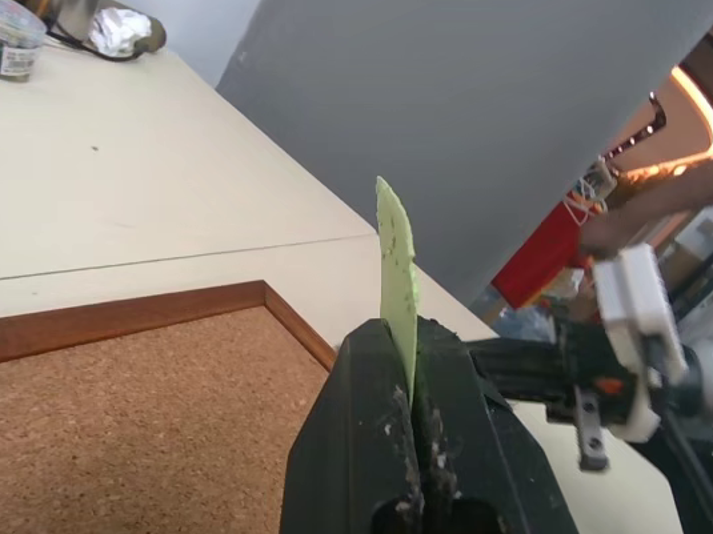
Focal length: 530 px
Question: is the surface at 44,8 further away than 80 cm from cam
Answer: No.

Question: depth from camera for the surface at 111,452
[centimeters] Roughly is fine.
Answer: 18 cm.

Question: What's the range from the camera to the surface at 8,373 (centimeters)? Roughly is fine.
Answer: 18 cm.

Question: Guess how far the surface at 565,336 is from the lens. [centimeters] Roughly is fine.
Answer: 28 cm.

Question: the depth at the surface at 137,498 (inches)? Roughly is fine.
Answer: 7 in.

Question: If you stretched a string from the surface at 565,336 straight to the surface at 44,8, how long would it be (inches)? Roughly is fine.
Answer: 21 in.

